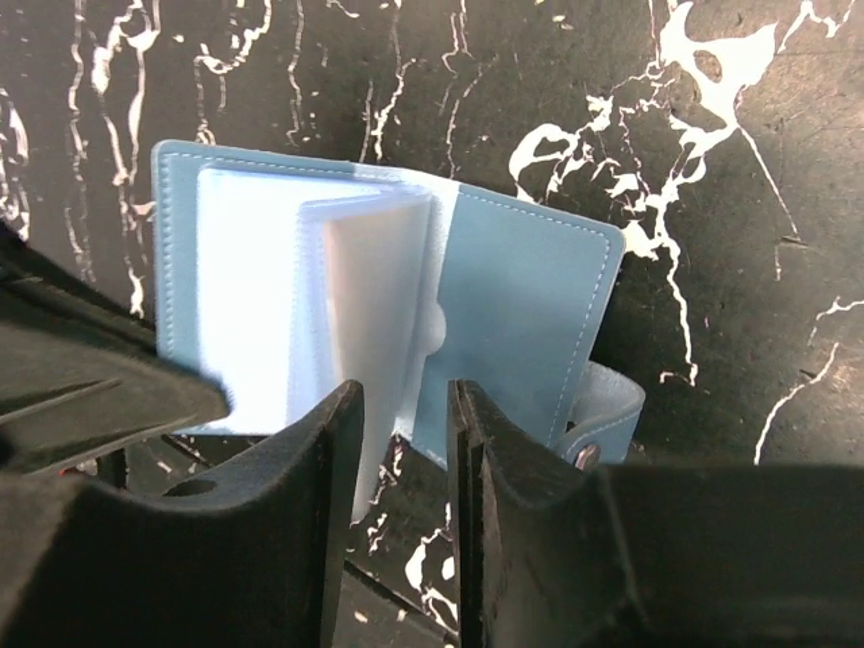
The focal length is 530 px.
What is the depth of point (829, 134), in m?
0.129
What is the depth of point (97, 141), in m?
0.261
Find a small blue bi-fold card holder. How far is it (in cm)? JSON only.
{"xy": [311, 276], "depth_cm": 14.8}
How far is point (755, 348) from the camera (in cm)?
14.9
